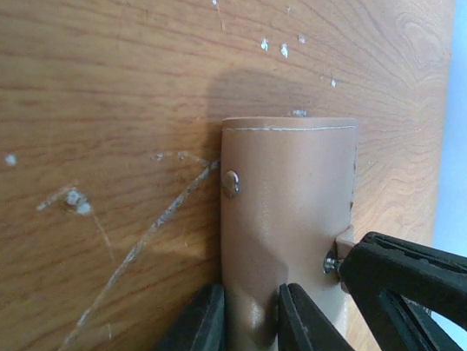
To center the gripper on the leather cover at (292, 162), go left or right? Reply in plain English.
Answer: To reach the leather cover at (292, 162), the hand has to go right.
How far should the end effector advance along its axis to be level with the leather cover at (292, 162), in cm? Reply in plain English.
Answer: Along the gripper's pointing direction, the leather cover at (292, 162) lies ahead of the fingertips by 1.1 centimetres.
